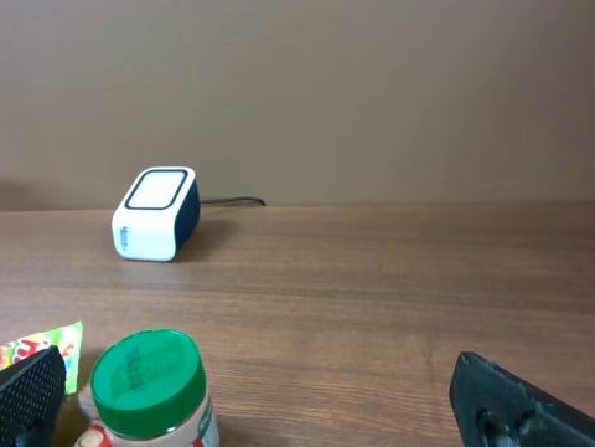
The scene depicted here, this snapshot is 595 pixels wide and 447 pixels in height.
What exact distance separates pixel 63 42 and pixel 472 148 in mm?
609

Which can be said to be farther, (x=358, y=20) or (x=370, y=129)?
(x=370, y=129)

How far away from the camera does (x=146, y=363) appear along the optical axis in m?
0.23

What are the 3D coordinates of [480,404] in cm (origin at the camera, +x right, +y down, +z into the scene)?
(3.8, 3.8, 8.7)

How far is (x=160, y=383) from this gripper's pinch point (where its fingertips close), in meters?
0.15

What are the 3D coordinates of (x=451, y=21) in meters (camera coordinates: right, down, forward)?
(0.189, -0.249, 0.513)

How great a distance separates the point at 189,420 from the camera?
8.51 inches

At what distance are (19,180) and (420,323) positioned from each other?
69.7cm

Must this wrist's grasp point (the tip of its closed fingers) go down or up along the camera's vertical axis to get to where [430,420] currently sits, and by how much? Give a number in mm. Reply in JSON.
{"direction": "down", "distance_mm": 104}

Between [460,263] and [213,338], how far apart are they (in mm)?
286

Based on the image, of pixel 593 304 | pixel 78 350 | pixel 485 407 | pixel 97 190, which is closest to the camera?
pixel 485 407

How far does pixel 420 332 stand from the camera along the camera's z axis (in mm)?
375

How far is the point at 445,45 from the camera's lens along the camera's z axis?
526 millimetres

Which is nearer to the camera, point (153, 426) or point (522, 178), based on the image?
point (153, 426)

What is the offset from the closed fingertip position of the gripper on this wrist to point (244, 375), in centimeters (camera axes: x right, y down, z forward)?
(-3.5, 9.2, 23.9)

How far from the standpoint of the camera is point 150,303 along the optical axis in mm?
428

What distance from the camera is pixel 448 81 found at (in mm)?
546

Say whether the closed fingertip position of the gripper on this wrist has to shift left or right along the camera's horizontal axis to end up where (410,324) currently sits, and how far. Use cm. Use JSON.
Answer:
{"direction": "right", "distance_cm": 11.3}

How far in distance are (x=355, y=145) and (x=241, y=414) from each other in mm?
413

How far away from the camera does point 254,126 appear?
594 mm

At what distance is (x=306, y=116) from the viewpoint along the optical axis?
58.2 centimetres

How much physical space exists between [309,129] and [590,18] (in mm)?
353

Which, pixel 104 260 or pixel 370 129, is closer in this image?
pixel 104 260

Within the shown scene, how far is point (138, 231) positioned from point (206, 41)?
0.908ft

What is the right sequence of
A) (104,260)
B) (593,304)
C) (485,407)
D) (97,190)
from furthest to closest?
(97,190), (104,260), (593,304), (485,407)

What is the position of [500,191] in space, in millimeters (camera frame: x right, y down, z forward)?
(292, -46, 612)

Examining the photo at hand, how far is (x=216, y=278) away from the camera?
0.47 meters
